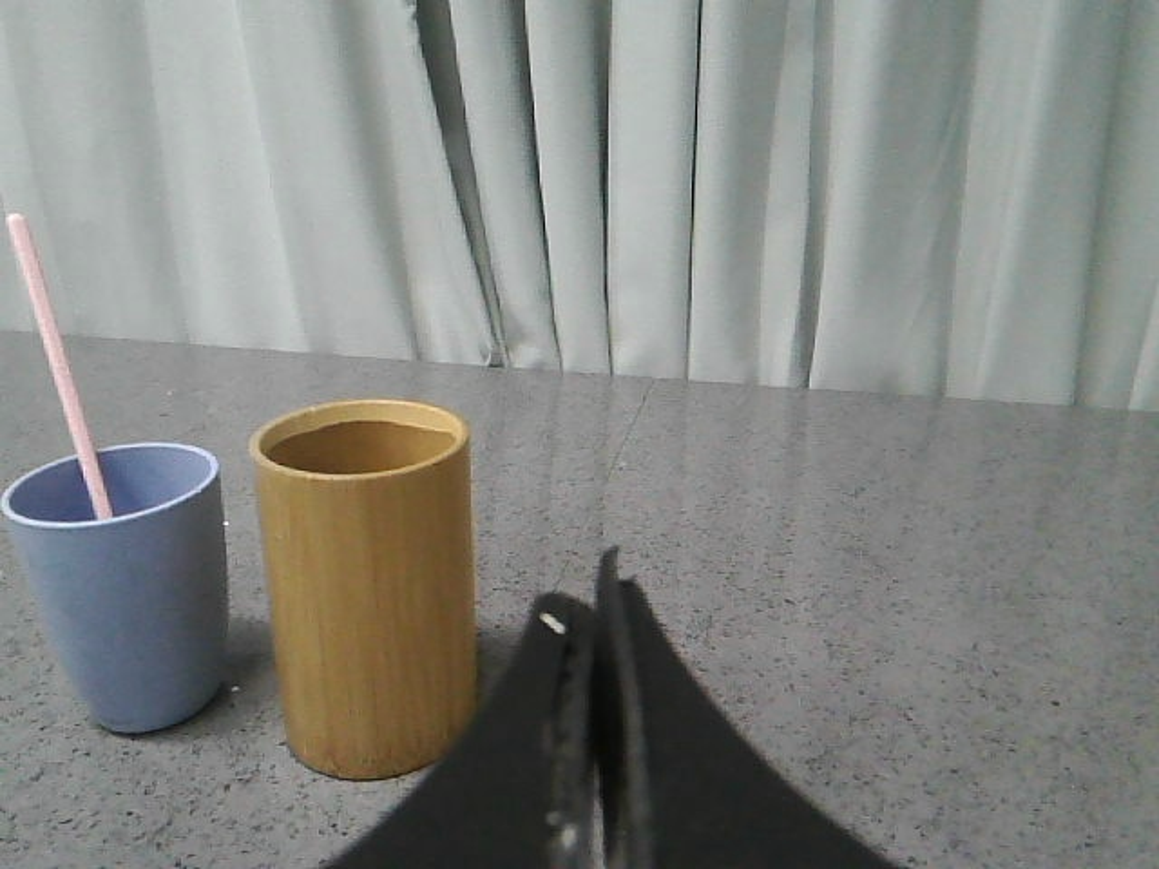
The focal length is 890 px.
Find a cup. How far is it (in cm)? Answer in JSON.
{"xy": [131, 592], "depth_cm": 34.5}
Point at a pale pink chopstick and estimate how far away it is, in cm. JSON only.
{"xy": [55, 339], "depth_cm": 38.0}
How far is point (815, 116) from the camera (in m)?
0.72
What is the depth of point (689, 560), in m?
0.51
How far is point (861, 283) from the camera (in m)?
0.76
